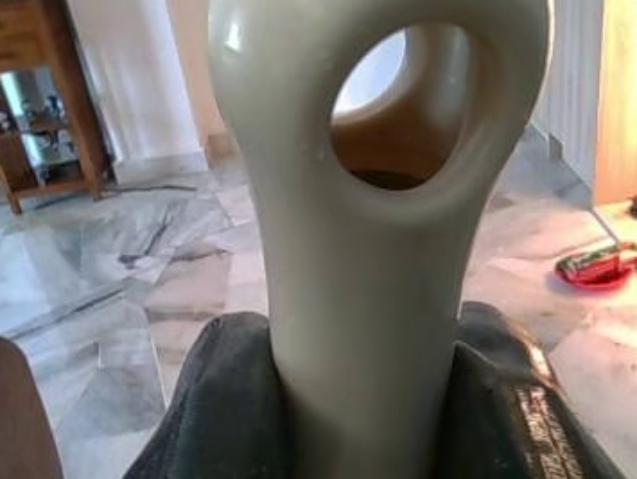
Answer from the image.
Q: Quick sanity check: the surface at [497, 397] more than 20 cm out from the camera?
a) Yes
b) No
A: b) No
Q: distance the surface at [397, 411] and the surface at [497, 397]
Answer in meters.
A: 0.011 m
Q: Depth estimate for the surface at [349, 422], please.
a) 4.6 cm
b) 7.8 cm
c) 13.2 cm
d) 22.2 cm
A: b) 7.8 cm
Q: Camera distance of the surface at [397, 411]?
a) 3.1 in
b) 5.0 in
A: a) 3.1 in
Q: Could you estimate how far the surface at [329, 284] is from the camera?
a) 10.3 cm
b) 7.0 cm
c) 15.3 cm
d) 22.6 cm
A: b) 7.0 cm
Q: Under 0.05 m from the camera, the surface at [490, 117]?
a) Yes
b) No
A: b) No
